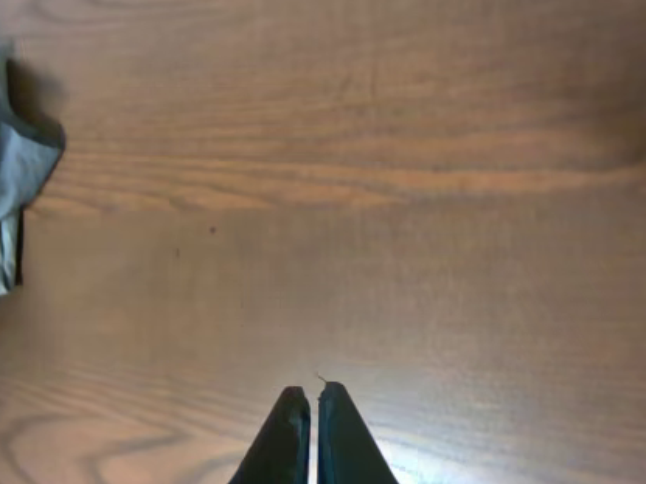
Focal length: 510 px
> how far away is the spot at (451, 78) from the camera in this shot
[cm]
35.8 cm
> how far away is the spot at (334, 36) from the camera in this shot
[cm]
40.2 cm
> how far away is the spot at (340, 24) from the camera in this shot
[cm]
40.1 cm
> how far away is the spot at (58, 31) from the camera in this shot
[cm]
54.0 cm
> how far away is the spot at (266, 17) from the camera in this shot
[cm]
43.2 cm
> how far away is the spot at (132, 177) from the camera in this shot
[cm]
45.9 cm
